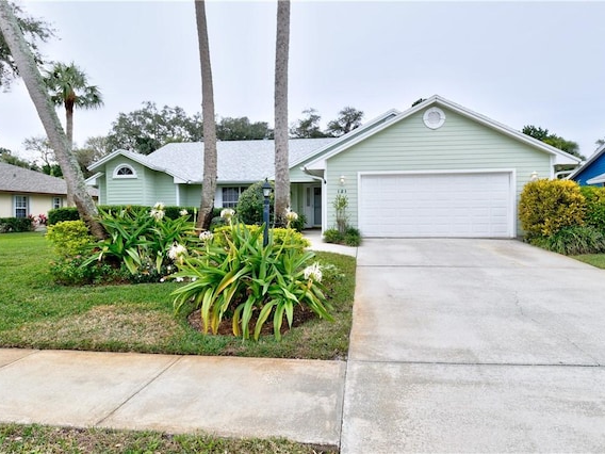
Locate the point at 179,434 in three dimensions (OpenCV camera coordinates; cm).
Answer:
(-76, 129, 224)

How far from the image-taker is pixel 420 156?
11.5 metres

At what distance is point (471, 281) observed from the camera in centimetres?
606

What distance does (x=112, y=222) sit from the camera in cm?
637

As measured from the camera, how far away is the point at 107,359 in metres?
3.43

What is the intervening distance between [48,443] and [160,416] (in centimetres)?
62

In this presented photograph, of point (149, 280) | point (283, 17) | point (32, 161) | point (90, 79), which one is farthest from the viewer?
point (32, 161)

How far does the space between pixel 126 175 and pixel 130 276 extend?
502 inches

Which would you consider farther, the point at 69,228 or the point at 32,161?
the point at 32,161

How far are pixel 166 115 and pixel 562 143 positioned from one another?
38.1 metres

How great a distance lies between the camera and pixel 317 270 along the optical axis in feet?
13.2

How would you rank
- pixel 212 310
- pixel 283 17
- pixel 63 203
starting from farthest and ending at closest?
pixel 63 203 > pixel 283 17 > pixel 212 310

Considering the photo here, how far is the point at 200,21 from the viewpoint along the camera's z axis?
28.9 ft

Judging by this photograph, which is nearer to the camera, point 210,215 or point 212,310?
point 212,310

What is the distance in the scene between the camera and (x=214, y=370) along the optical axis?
123 inches

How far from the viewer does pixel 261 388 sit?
2.78m

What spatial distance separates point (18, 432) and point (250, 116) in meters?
35.1

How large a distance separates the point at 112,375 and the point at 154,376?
0.38 m

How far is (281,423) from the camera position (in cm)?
231

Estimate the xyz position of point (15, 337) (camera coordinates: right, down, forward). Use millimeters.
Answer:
(-3085, 1185, 3906)

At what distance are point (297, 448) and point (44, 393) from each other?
6.81ft

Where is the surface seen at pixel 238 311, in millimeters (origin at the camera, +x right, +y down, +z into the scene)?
(-700, 920, 3899)
